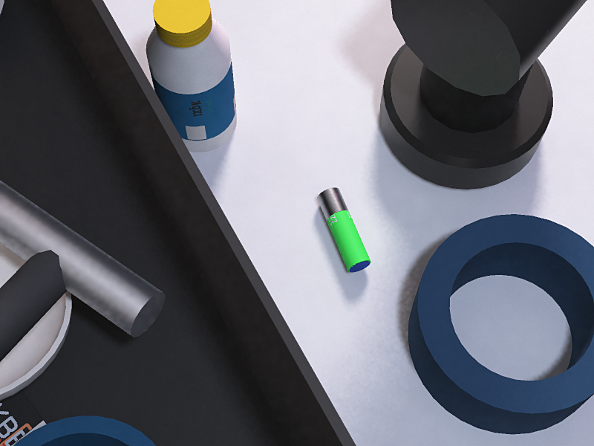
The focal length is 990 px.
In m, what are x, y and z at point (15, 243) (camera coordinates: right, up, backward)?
(-0.143, -0.010, -0.506)

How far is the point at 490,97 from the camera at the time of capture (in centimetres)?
54.0

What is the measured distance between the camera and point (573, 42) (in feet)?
2.112

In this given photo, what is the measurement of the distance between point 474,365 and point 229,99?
0.679 feet

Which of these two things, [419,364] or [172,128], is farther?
[419,364]

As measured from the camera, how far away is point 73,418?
0.507 m

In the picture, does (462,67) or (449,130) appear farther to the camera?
(449,130)

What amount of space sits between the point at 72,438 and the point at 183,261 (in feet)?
0.402

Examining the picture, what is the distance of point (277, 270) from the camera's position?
22.74 inches

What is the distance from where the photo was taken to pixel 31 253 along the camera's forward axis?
19.79 inches

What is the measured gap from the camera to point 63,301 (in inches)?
21.14

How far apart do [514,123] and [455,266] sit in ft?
0.343

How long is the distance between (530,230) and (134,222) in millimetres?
228

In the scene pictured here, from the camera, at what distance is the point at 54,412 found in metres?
0.540

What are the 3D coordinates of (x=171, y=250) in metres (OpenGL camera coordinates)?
(-0.073, -0.016, -0.579)

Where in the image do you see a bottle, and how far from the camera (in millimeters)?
[193,72], 533 millimeters

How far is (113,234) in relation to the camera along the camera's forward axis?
22.96 inches

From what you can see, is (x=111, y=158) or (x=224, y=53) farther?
(x=111, y=158)
